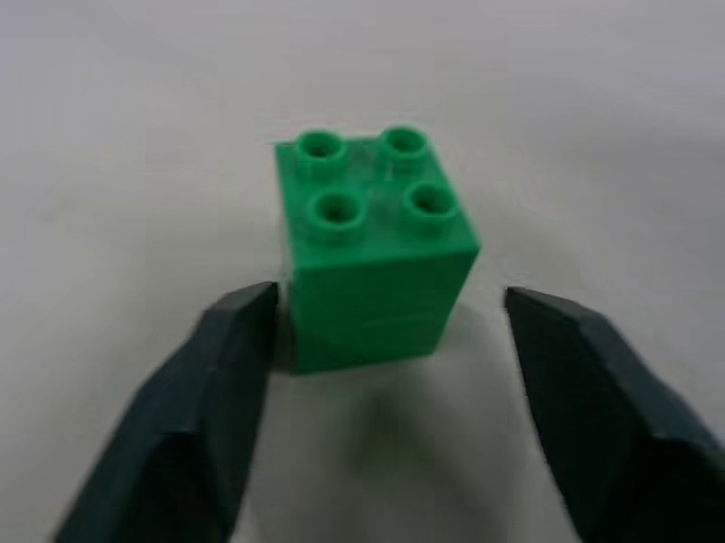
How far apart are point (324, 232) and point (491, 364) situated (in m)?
0.053

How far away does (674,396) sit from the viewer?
62 millimetres

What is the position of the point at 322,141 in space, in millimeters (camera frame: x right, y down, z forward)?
(-8, -27, 91)

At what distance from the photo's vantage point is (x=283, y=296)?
0.111m

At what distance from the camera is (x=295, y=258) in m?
0.075

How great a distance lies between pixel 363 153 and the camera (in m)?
0.091

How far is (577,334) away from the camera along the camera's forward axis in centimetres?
7.2

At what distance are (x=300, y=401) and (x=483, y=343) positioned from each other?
44mm

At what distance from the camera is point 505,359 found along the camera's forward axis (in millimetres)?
103

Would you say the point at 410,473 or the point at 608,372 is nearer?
the point at 608,372

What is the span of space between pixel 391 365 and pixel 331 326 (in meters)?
0.021

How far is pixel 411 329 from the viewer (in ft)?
0.316

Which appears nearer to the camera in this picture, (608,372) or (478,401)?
(608,372)

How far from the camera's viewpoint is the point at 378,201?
0.083 metres

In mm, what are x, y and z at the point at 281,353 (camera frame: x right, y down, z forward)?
(-18, 18, 101)

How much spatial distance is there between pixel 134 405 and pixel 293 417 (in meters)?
0.036

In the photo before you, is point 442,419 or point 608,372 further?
point 442,419

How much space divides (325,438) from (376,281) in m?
0.036

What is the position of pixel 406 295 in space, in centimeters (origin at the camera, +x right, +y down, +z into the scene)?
(0.8, 0.4, 8.6)

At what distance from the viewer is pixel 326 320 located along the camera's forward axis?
0.087m
